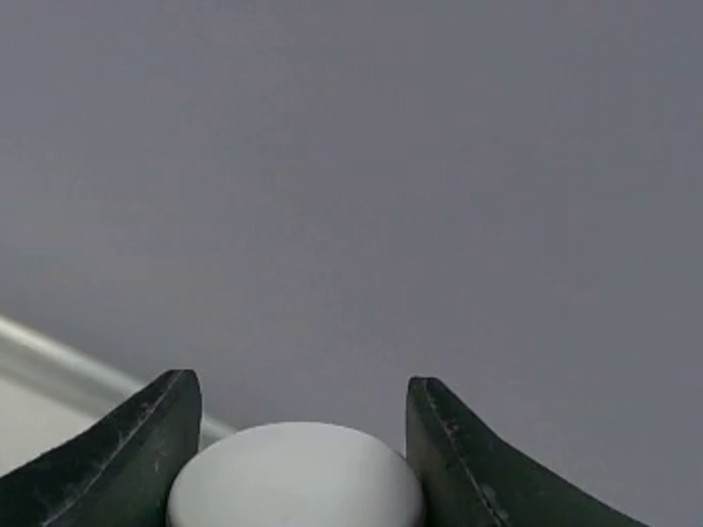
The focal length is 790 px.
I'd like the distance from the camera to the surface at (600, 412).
around 77.3 cm

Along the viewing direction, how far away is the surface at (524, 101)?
around 55.7 cm

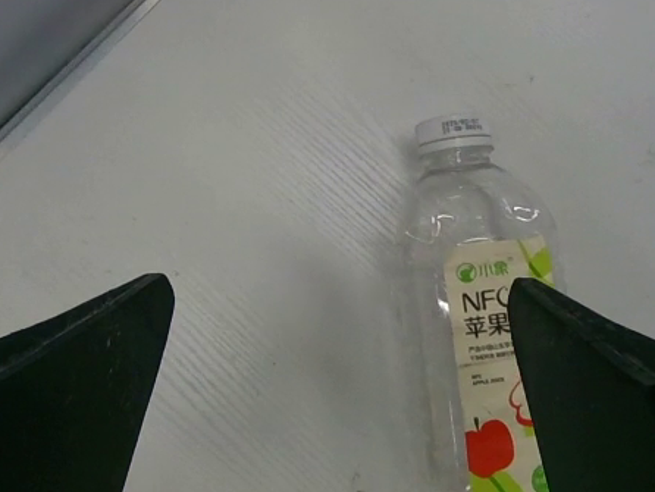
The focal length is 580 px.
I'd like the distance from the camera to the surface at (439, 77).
around 33.9 cm

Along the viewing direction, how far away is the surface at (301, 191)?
around 33.8 cm

